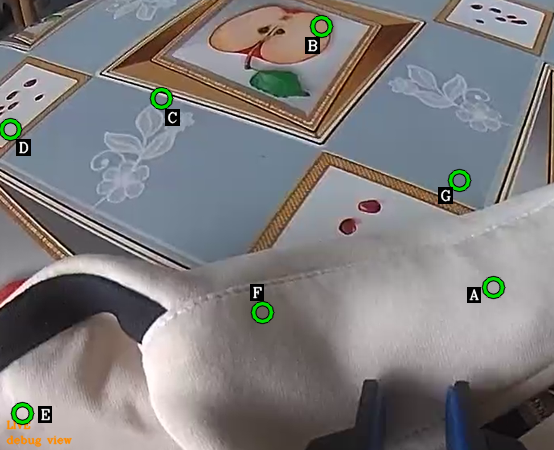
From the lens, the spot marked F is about 5 inches away.
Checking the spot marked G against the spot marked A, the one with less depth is the spot marked A.
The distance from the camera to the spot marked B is 10 inches.
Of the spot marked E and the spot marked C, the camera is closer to the spot marked E.
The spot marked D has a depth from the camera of 9 inches.
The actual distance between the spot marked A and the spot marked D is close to 9 inches.
